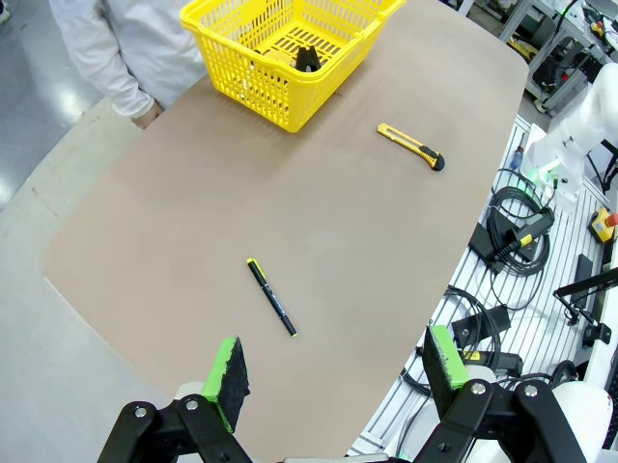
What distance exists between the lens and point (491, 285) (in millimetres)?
746

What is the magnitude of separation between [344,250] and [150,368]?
1.166ft

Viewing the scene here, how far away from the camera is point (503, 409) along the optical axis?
94mm

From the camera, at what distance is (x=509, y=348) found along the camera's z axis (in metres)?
0.712

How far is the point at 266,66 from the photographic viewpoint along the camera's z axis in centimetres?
41.7

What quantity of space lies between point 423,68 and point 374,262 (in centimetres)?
49.2

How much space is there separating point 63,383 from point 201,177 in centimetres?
133.7

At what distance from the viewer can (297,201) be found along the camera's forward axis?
0.569 m

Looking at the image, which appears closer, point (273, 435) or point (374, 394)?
point (273, 435)

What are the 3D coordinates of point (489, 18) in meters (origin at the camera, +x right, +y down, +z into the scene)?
(1.583, -2.107, 2.406)

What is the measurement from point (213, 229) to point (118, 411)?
1.194m

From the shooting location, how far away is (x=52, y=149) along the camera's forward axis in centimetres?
149.9

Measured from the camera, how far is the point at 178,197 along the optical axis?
540 mm

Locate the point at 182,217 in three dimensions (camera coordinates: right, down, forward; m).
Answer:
(-0.213, -0.052, 0.532)

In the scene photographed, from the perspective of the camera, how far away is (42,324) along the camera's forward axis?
48.98 inches

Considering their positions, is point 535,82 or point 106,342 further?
point 535,82

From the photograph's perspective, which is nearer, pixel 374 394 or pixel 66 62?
pixel 374 394
